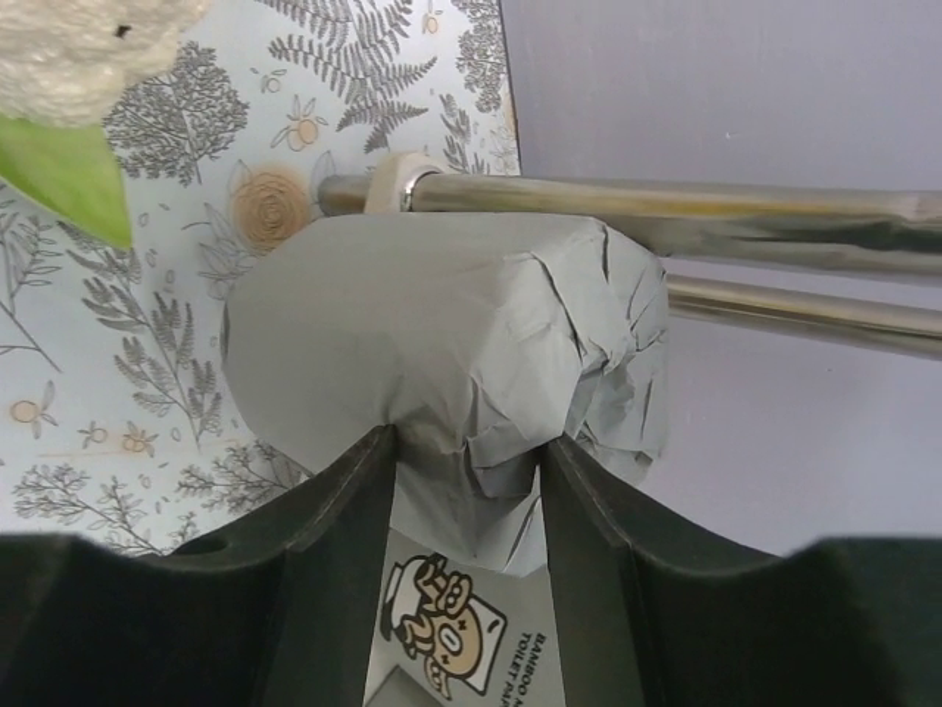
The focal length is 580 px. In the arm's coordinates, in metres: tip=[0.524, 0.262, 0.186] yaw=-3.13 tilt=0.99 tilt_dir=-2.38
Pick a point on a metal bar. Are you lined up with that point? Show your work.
Metal bar: pixel (875, 324)
Spot straight below the gripper: (466, 434)
Gap right in the picture ≈ 0.223 m
Gap up in the picture ≈ 0.002 m
Picture right, in the arm's axes = (cos(yaw), sin(yaw)) = (cos(-3.13), sin(-3.13)) = (-1.000, -0.012)
Picture up, in the arm's axes = (-sin(yaw), cos(yaw)) = (0.012, -1.000)
Move = gap right × picture right + gap up × picture up = 0.223 × (-1.000, -0.012) + 0.002 × (0.012, -1.000) = (-0.223, -0.005) m
New position = tip + move = (0.524, 0.262) + (-0.223, -0.005) = (0.301, 0.257) m
Length of the move = √((-0.223)² + (-0.005)²) = 0.223 m
Lined up (within 0.02 m)? 0.223 ≥ 0.02, so no
